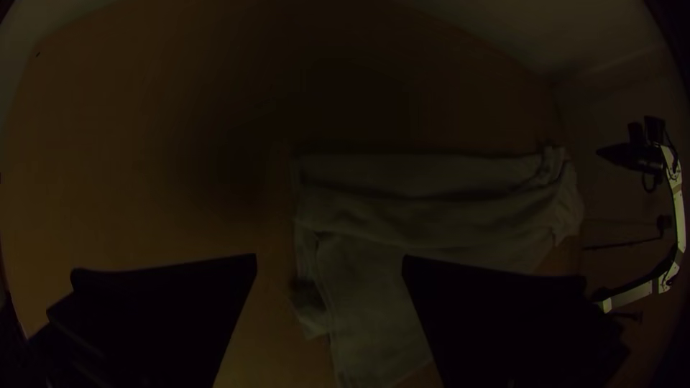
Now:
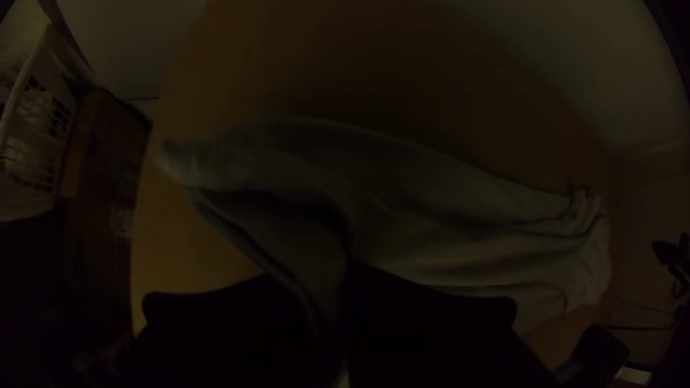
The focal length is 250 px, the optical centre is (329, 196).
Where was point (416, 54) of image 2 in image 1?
[181, 56]
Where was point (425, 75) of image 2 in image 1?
[188, 81]
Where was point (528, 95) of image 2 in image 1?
[393, 38]
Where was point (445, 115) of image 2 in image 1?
[217, 125]
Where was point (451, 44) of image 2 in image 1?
[246, 15]
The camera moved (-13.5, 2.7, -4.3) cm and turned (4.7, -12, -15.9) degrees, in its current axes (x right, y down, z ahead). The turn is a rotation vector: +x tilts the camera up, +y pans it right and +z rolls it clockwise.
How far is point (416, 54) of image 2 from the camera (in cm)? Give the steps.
Same point in image 1: (181, 56)
Lens distortion: too large to triangulate
Estimated depth ≈ 20.9 cm
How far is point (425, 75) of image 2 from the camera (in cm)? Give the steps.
Same point in image 1: (188, 81)
Lens distortion: too large to triangulate
Estimated depth ≈ 20.6 cm
